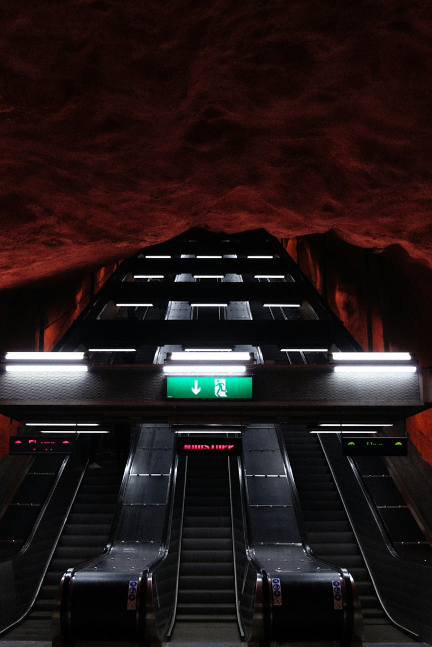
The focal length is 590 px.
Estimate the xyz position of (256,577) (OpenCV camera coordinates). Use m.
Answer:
(0.55, 3.44, 7.78)

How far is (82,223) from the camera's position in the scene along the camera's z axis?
23.4ft

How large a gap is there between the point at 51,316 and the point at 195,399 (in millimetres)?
6480

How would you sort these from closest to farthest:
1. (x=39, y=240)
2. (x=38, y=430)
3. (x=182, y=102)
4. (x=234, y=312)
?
(x=182, y=102) < (x=39, y=240) < (x=38, y=430) < (x=234, y=312)

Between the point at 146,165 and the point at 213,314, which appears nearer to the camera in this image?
the point at 146,165

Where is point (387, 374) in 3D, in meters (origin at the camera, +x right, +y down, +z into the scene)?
(2.76, 0.83, 9.51)

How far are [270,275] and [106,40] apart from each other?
13391mm

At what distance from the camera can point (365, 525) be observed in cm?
1140

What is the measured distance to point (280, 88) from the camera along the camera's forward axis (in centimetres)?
493

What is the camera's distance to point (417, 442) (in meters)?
13.4

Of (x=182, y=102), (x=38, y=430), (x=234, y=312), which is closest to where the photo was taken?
(x=182, y=102)

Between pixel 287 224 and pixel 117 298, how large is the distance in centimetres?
593

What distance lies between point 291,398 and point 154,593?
3.71 m

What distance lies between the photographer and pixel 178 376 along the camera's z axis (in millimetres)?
9494

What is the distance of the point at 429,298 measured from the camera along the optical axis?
9782mm

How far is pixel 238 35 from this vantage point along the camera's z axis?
438 cm

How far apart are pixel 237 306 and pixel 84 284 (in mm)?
5226

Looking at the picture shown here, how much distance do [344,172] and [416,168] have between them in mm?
723

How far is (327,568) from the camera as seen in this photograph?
8.39 m

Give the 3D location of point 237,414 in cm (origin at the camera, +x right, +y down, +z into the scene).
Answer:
(38, 160, 1025)

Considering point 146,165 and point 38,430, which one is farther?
point 38,430

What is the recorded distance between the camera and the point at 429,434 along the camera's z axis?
1231 centimetres

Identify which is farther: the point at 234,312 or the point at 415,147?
the point at 234,312
